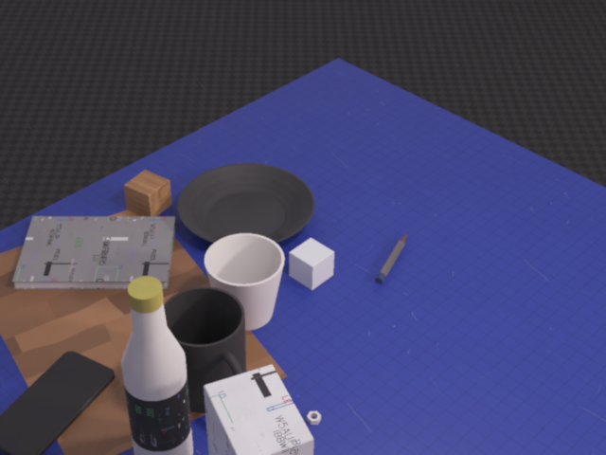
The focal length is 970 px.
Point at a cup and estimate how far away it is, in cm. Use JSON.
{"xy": [246, 268], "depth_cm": 116.9}
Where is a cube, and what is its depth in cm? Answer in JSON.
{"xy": [148, 194], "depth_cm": 127.1}
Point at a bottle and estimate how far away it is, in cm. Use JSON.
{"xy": [155, 376], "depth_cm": 89.0}
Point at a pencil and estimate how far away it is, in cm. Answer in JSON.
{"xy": [390, 260], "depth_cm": 122.9}
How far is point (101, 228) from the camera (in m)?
1.26
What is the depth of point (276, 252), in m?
1.14
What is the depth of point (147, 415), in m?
0.92
